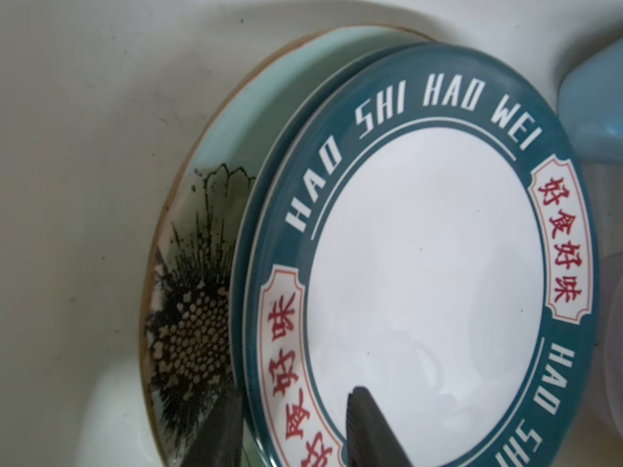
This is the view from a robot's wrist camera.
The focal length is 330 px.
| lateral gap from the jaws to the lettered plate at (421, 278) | 5.2cm to the right |
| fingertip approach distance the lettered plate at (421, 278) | 4.7cm |
